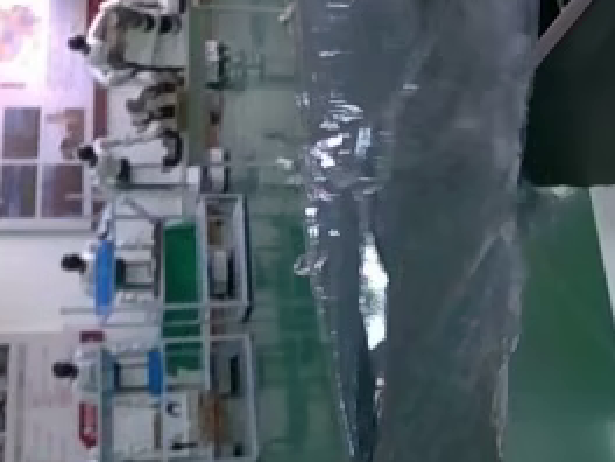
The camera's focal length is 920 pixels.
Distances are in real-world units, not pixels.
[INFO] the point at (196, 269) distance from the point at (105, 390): 1.09 m
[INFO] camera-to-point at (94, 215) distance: 7.99 m
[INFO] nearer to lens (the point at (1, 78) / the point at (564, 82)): the point at (564, 82)
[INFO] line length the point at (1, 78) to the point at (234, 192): 2.49 m
